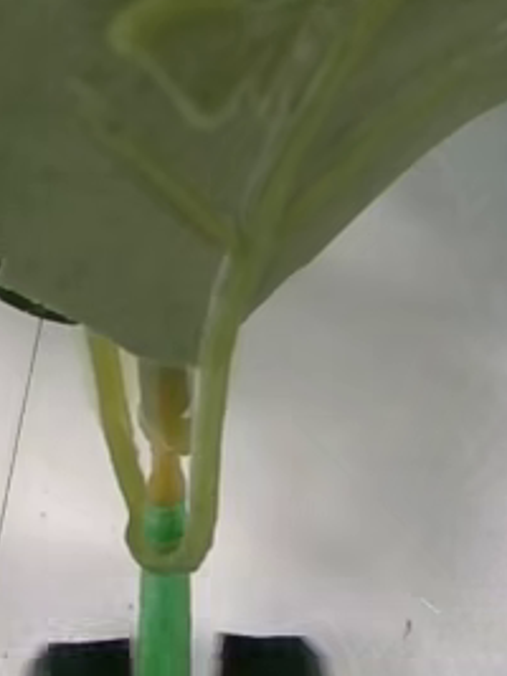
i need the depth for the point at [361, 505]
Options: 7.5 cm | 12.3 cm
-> 12.3 cm
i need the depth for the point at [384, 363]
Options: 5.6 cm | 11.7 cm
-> 11.7 cm
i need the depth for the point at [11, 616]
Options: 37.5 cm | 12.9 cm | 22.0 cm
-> 12.9 cm
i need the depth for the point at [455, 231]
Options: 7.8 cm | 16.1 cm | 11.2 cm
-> 11.2 cm
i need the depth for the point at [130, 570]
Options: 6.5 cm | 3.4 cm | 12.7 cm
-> 12.7 cm
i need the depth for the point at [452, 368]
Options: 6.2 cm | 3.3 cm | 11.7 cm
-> 11.7 cm
